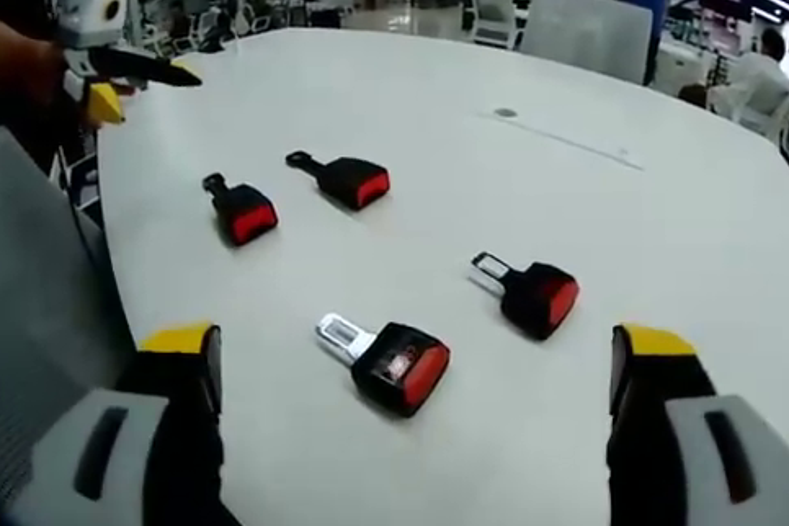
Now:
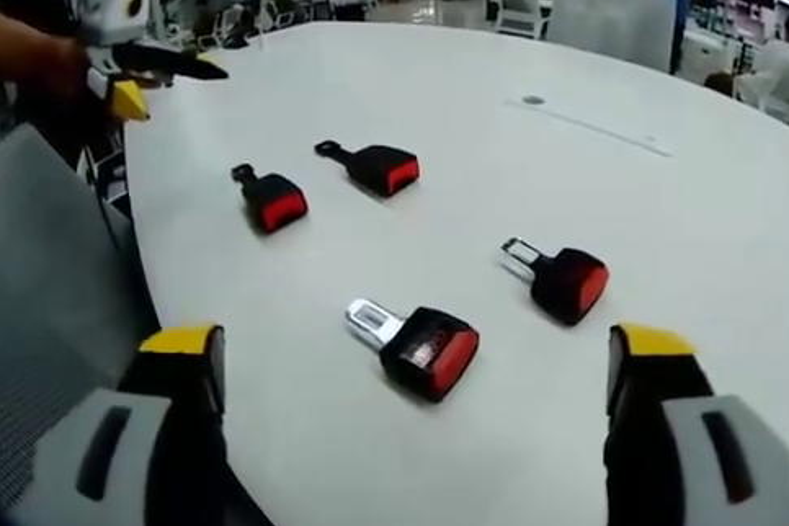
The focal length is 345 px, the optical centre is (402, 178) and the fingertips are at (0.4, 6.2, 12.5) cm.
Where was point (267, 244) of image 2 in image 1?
[237, 256]
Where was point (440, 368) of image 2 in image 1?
[411, 383]
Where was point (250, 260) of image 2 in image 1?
[221, 272]
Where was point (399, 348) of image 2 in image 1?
[370, 364]
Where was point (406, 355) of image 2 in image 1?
[377, 371]
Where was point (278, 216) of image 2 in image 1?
[249, 228]
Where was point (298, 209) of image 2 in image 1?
[268, 222]
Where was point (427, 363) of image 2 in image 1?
[398, 378]
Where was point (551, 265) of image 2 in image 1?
[521, 279]
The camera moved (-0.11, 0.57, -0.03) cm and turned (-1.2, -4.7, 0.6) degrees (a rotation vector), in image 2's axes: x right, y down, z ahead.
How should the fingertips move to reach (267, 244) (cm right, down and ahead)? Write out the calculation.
In image 1: (237, 256)
Lens distortion: too large to triangulate
Estimated depth ≈ 29.4 cm
Right of the camera ≈ -12.3 cm
Down from the camera ≈ 6.0 cm
Offset = (right, down, depth) - fingertips = (-12.3, 6.0, 29.4) - (0.4, 6.2, 12.5) = (-12.7, -0.2, 16.9) cm
Between the fingers? no
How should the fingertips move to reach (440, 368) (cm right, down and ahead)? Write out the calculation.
In image 1: (411, 383)
Lens distortion: too large to triangulate
Estimated depth ≈ 16.8 cm
Right of the camera ≈ 2.1 cm
Down from the camera ≈ 10.4 cm
Offset = (right, down, depth) - fingertips = (2.1, 10.4, 16.8) - (0.4, 6.2, 12.5) = (1.7, 4.2, 4.3) cm
Between the fingers? no
